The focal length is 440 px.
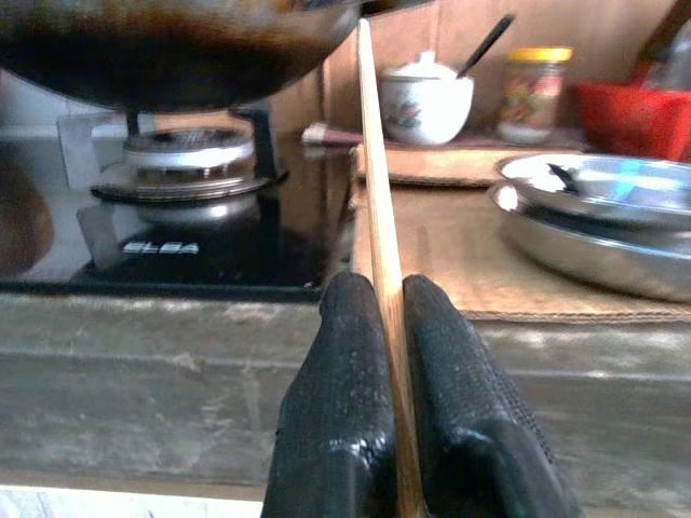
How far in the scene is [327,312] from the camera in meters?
0.08

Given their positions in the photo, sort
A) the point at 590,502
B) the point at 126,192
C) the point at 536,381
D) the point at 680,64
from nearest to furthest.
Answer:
1. the point at 536,381
2. the point at 590,502
3. the point at 126,192
4. the point at 680,64

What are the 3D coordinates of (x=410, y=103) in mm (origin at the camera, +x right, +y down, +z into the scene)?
(83, -187, 539)

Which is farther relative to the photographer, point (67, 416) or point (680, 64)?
point (680, 64)

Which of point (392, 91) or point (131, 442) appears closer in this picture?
point (131, 442)

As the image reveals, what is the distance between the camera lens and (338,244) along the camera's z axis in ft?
0.88

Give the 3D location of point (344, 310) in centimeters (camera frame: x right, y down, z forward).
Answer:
(0.0, 1.0, 7.8)

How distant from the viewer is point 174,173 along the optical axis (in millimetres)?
387

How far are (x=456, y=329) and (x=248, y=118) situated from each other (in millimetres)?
334

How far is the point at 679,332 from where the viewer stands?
183 mm

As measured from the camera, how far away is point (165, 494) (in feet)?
0.72

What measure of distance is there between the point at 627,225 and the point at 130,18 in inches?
10.93

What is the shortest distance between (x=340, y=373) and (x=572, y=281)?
19.3 centimetres

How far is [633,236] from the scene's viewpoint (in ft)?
0.61

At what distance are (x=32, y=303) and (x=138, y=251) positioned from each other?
60mm

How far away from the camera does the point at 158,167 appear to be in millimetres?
385

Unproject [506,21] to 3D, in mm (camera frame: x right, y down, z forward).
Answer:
(177, -253, 472)

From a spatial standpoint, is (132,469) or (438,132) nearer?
(132,469)

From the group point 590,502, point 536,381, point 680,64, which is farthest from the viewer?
point 680,64

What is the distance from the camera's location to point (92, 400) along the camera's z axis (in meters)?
0.19

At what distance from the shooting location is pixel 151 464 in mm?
210

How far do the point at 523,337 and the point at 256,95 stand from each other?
28.5 cm
